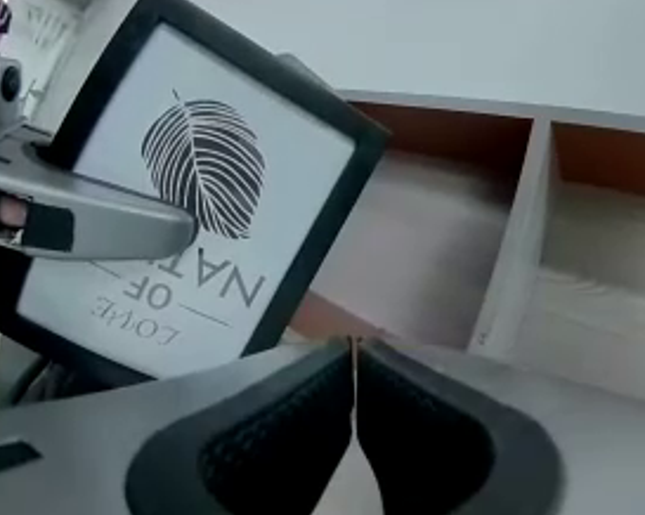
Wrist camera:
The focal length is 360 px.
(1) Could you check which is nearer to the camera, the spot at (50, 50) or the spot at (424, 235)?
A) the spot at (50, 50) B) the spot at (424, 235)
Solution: B
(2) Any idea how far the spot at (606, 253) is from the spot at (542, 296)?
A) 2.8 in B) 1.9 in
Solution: A
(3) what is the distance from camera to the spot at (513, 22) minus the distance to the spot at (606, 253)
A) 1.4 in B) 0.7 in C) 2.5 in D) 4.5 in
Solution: C
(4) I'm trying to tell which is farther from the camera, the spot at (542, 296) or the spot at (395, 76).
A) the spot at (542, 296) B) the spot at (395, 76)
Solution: B
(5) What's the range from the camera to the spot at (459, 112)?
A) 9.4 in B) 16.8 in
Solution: A
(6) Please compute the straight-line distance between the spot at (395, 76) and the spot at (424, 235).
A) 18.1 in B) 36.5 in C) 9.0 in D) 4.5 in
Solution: C
